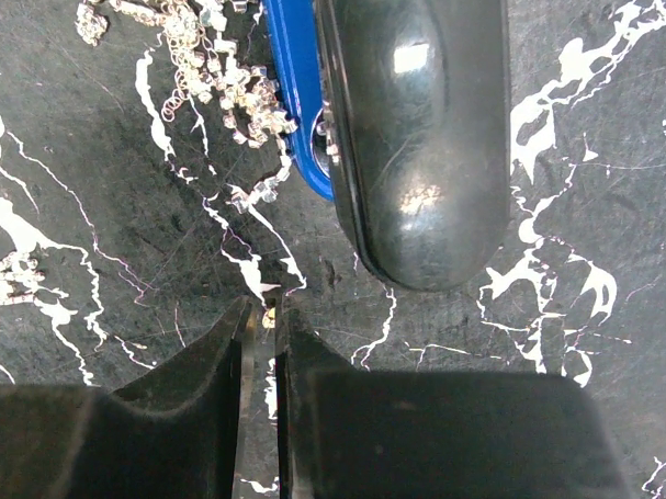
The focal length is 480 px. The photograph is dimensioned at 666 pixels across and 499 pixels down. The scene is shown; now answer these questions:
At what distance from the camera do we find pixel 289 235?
0.147 m

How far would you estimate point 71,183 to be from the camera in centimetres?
12.5

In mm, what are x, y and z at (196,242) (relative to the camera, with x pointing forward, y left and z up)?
(142, 42, 2)

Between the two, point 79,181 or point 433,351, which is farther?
point 433,351

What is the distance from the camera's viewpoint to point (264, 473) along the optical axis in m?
0.213

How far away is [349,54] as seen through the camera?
6.7 cm

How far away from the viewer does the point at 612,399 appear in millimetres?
225

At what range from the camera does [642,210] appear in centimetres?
16.7

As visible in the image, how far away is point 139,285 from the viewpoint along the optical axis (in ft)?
0.481

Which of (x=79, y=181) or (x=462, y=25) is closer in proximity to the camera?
(x=462, y=25)

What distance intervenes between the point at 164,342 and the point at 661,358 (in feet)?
0.670

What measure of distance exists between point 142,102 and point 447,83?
0.267ft

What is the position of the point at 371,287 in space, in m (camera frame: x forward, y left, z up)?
(0.164, -0.013, -0.013)

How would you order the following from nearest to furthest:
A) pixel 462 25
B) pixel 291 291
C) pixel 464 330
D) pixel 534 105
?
pixel 462 25 < pixel 534 105 < pixel 291 291 < pixel 464 330

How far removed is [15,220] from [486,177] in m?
0.125

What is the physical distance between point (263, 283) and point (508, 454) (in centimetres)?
12.8

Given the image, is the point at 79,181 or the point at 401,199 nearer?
the point at 401,199

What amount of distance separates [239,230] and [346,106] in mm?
81

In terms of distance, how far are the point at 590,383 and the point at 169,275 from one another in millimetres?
183

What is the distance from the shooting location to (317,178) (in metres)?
0.129

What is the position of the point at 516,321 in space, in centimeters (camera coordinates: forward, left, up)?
(18.6, -6.8, -2.7)

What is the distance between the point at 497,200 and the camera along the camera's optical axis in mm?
80

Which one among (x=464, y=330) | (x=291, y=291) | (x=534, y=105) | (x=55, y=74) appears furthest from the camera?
(x=464, y=330)
